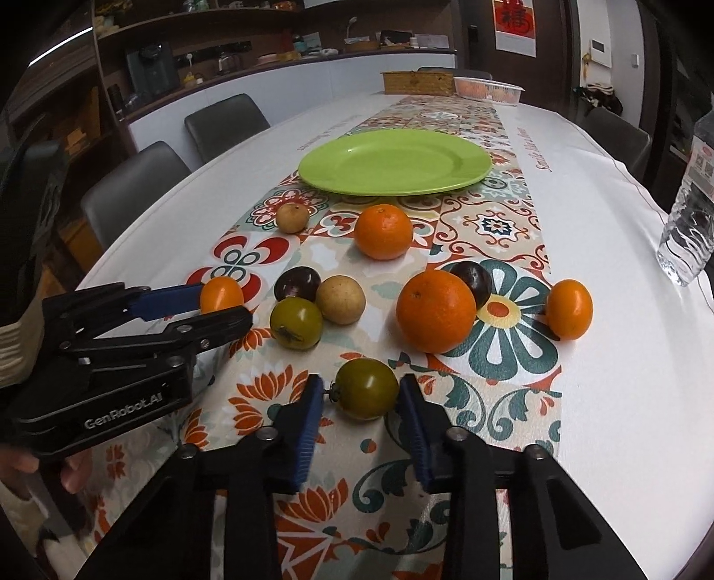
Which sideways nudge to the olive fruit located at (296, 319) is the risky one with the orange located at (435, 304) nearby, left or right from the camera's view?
Right
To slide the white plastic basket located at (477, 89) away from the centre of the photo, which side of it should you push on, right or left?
Left
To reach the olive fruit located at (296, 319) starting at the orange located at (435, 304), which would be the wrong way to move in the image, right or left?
Right
